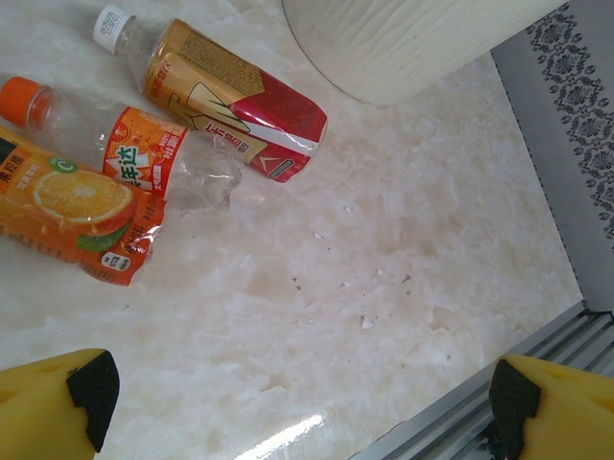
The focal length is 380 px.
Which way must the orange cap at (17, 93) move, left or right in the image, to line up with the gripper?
right

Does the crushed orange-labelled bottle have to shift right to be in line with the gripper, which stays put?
yes

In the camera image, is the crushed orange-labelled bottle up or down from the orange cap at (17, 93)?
down

